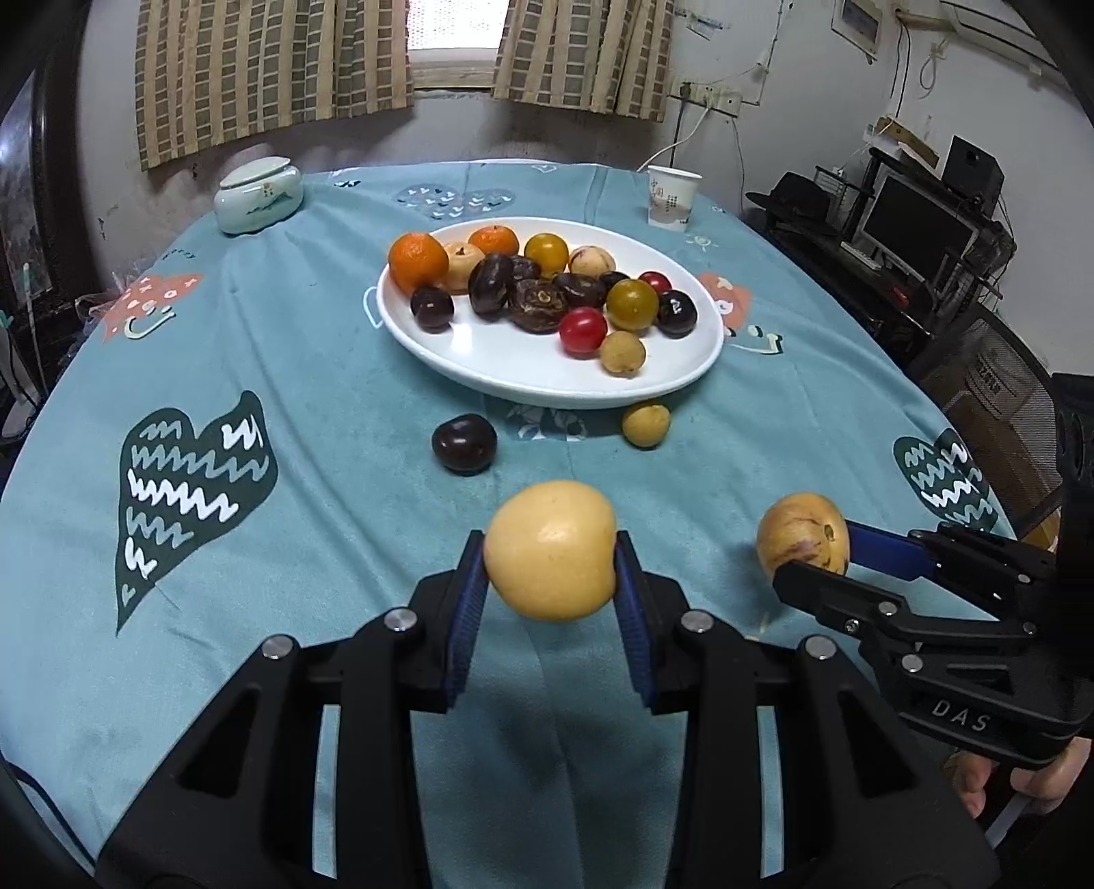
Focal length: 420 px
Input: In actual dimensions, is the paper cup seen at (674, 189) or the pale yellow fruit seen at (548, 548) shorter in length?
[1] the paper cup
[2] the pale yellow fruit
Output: 2
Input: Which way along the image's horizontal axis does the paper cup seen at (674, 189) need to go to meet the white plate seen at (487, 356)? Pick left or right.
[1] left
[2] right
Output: 1
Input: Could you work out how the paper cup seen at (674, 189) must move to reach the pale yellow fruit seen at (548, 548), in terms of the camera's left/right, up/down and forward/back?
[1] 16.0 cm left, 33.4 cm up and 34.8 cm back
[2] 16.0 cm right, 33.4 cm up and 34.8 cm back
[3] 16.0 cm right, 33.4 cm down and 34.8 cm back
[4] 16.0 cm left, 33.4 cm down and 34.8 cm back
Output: 4
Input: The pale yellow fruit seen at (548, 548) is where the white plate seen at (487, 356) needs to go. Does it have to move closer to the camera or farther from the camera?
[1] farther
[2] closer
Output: 2
